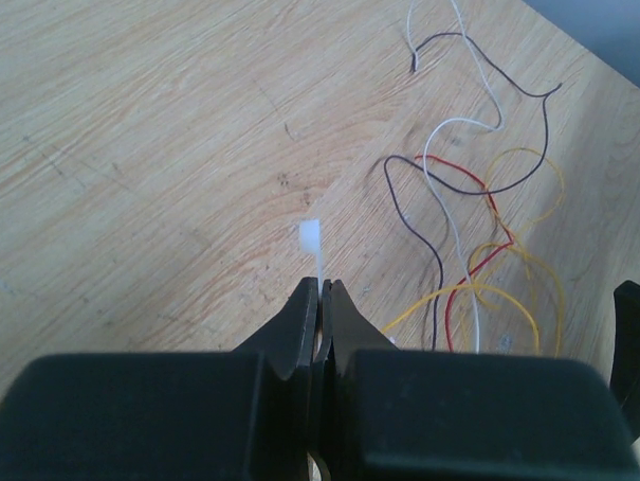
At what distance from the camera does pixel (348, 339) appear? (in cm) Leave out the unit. 8.7
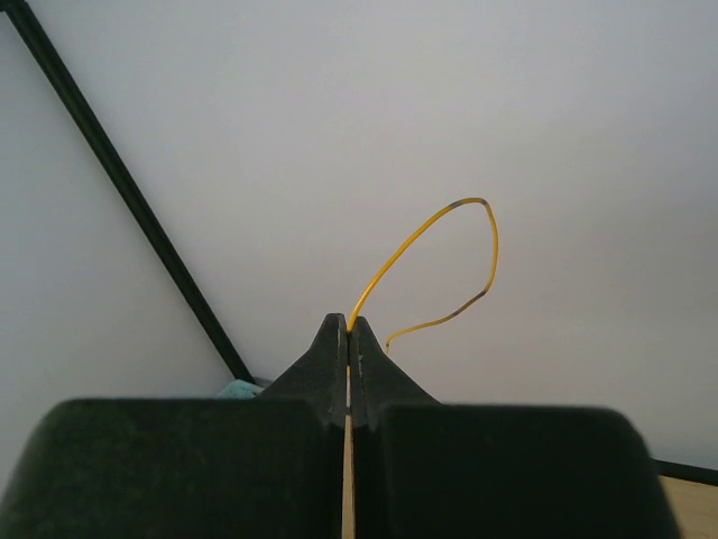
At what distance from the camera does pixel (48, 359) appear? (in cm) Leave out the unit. 85.0
